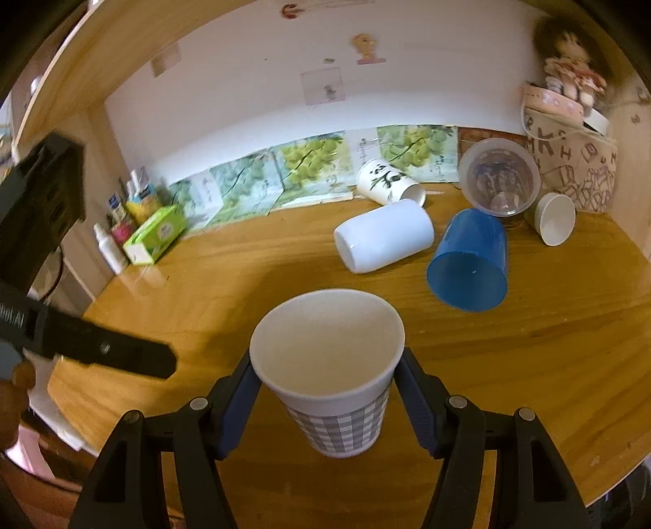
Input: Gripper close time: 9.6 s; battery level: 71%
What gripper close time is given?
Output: 9.6 s
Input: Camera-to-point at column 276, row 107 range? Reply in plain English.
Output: About 14.8 inches.
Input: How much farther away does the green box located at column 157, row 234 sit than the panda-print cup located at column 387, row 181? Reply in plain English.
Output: I'd say 3.7 inches.
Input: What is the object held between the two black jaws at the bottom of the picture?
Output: It is a paper cup with a checked pattern on its lower part.
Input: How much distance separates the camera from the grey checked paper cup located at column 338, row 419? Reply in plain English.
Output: 3.4 inches or so.
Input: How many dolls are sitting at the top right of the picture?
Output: One
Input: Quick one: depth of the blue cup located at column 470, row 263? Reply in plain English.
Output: It's roughly 6.8 inches from the lens.
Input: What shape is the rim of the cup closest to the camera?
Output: The rim is round.
